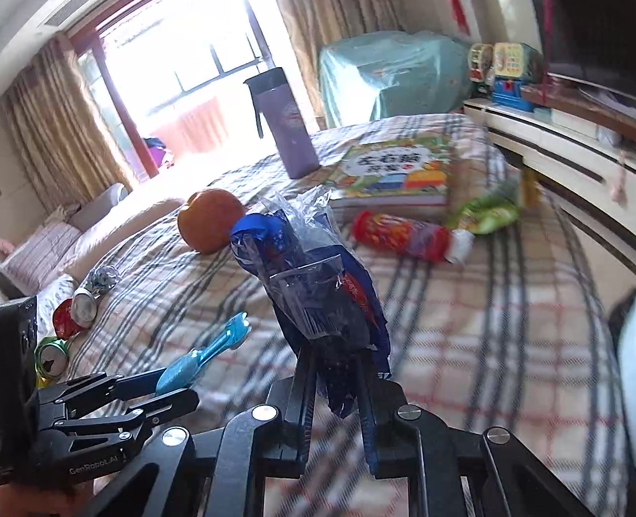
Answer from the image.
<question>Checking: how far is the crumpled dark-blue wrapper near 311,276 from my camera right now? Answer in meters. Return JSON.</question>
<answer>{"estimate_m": 0.115}</answer>
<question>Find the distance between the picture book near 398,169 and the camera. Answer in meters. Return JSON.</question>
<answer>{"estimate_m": 0.345}</answer>
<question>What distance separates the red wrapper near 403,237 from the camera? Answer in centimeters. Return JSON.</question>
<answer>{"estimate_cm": 24.6}</answer>
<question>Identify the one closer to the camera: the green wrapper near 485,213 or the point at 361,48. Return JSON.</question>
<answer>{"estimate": "green wrapper near 485,213"}</answer>
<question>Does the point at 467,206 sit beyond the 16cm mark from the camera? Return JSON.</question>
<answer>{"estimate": true}</answer>
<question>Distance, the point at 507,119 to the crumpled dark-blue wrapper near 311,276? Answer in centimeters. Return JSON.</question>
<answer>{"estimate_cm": 147.0}</answer>
